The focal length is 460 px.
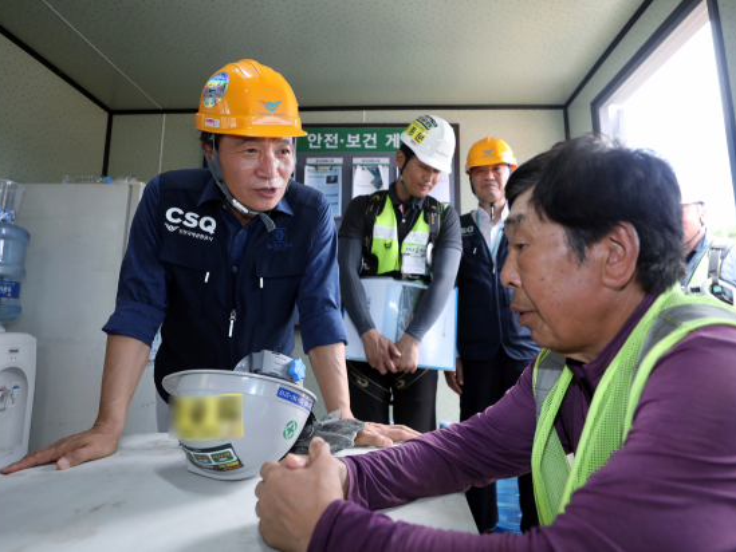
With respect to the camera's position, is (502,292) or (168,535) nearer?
(168,535)

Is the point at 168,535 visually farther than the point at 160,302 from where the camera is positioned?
No

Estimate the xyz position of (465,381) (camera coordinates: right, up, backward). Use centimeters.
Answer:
(44, -47, -205)

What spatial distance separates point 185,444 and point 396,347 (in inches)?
46.9

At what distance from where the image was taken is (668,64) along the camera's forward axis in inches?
96.6

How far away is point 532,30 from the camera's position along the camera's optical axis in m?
2.57

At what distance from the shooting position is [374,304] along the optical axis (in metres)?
1.89

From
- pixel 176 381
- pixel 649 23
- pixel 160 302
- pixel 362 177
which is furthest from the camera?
pixel 362 177

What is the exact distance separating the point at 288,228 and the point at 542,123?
2.79m

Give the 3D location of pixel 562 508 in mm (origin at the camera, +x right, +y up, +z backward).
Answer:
(219, -262, -515)

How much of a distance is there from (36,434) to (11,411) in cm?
32

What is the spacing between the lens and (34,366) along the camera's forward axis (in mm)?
2326

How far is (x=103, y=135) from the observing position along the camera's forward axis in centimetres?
353

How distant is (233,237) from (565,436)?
882 mm

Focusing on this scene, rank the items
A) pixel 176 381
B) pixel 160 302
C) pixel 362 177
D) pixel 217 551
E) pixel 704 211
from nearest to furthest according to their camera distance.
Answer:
1. pixel 217 551
2. pixel 176 381
3. pixel 160 302
4. pixel 704 211
5. pixel 362 177

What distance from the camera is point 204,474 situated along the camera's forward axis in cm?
75

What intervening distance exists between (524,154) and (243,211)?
2.69 metres

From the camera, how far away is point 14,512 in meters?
0.60

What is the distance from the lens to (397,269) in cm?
196

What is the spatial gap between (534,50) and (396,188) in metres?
1.47

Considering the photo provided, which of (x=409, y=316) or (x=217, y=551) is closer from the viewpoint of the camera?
(x=217, y=551)

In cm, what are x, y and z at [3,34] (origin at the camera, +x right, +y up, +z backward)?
(-211, 140, -266)

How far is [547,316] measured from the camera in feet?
2.06
